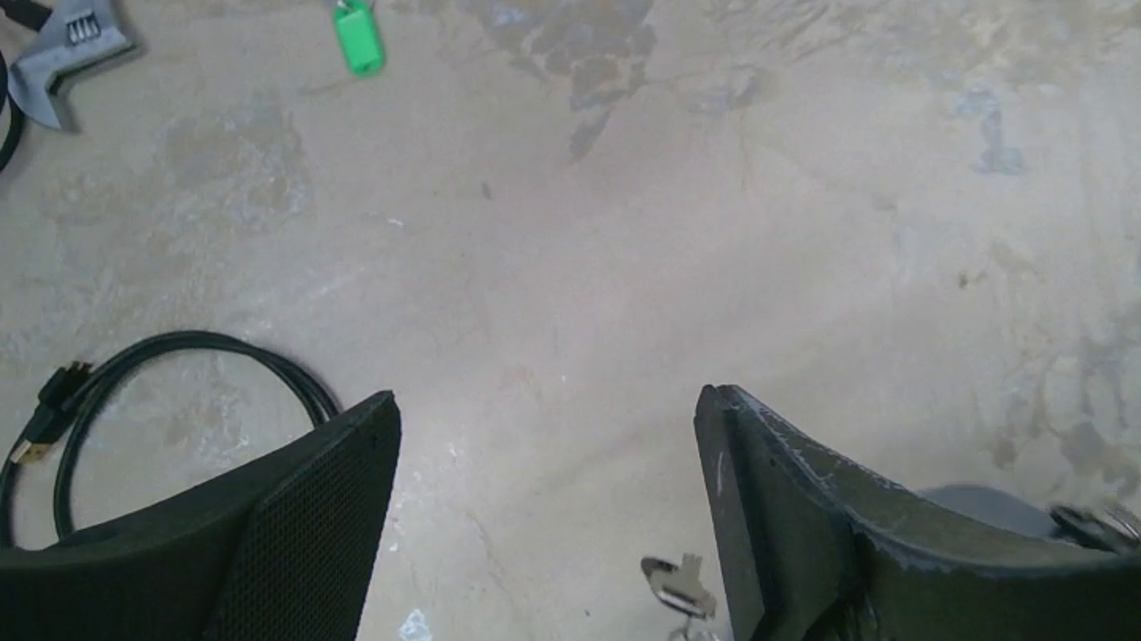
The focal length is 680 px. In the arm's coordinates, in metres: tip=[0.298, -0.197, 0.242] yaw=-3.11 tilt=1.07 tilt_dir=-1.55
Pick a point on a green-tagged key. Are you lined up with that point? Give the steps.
Green-tagged key: pixel (361, 38)
Going straight down, the gripper lands at: (569, 420)
Error right in the image ~ -0.121 m
Error up in the image ~ 0.215 m
Image right, in the arm's axes = (cos(yaw), sin(yaw)) = (cos(-3.11), sin(-3.11)) = (-1.000, -0.032)
Image up, in the arm's axes = (-sin(yaw), cos(yaw)) = (0.032, -1.000)
Move = error right * image right + error up * image up = -0.121 * (-1.000, -0.032) + 0.215 * (0.032, -1.000) = (0.128, -0.211) m
Target = tip + move = (0.298, -0.197) + (0.128, -0.211) = (0.426, -0.408) m
Length of the move = sqrt(0.128**2 + (-0.211)**2) = 0.247 m
Lined up (within 0.02 m)? 0.247 >= 0.02, so no
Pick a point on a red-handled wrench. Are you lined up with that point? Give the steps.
Red-handled wrench: pixel (68, 32)
Going straight down, the gripper lands at: (569, 420)
Error right in the image ~ -0.283 m
Error up in the image ~ 0.212 m
Image right, in the arm's axes = (cos(yaw), sin(yaw)) = (cos(-3.11), sin(-3.11)) = (-1.000, -0.032)
Image up, in the arm's axes = (-sin(yaw), cos(yaw)) = (0.032, -1.000)
Move = error right * image right + error up * image up = -0.283 * (-1.000, -0.032) + 0.212 * (0.032, -1.000) = (0.290, -0.203) m
Target = tip + move = (0.298, -0.197) + (0.290, -0.203) = (0.588, -0.400) m
Length of the move = sqrt(0.290**2 + (-0.203)**2) = 0.354 m
Lined up (within 0.02 m)? 0.354 >= 0.02, so no
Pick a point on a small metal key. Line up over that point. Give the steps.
Small metal key: pixel (679, 586)
Going straight down, the gripper lands at: (569, 420)
Error right in the image ~ 0.058 m
Error up in the image ~ -0.085 m
Image right, in the arm's axes = (cos(yaw), sin(yaw)) = (cos(-3.11), sin(-3.11)) = (-1.000, -0.032)
Image up, in the arm's axes = (-sin(yaw), cos(yaw)) = (0.032, -1.000)
Move = error right * image right + error up * image up = 0.058 * (-1.000, -0.032) + (-0.085) * (0.032, -1.000) = (-0.061, 0.083) m
Target = tip + move = (0.298, -0.197) + (-0.061, 0.083) = (0.237, -0.114) m
Length of the move = sqrt((-0.061)**2 + 0.083**2) = 0.103 m
Already lined up (within 0.02 m)? 0.103 >= 0.02, so no
